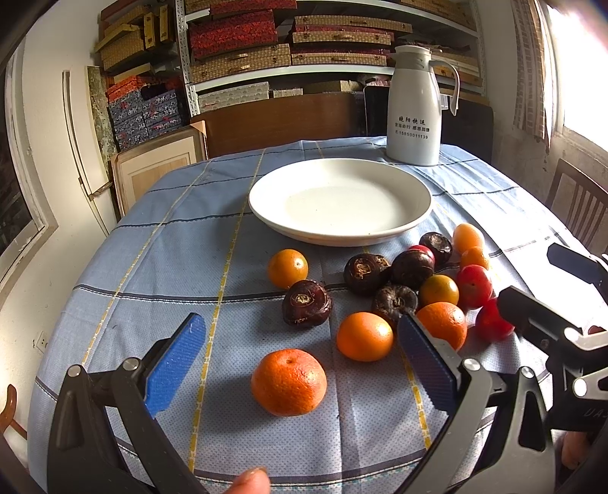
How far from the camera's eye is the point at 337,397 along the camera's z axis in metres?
0.14

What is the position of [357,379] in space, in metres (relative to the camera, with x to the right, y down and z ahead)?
(0.041, 0.092, 0.146)

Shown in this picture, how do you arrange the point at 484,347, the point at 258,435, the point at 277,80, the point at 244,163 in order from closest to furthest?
1. the point at 258,435
2. the point at 484,347
3. the point at 244,163
4. the point at 277,80

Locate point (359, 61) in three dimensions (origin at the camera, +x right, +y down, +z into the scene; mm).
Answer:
(319, -1019, 928)

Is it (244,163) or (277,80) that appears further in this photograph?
(277,80)

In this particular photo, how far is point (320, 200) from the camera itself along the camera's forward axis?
1.143 ft

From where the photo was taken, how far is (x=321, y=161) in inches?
16.16

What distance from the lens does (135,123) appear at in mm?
1013

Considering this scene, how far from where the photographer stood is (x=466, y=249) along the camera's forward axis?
8.28 inches

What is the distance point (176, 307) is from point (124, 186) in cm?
133.7

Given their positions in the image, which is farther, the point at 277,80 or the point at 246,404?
the point at 277,80

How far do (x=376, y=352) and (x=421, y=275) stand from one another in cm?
8.1

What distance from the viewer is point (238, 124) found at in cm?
108.7

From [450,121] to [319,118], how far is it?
80.0 centimetres

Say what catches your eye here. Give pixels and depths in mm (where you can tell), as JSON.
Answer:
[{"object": "large orange", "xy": [289, 382], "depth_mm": 115}, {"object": "wooden chair", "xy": [578, 205]}, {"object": "smaller orange", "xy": [364, 336], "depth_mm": 144}, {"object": "white thermos jug", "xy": [416, 106], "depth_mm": 397}, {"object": "white plate", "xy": [266, 213]}]

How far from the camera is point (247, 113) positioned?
1.06 m

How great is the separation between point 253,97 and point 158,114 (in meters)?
0.59

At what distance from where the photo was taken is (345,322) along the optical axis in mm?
156
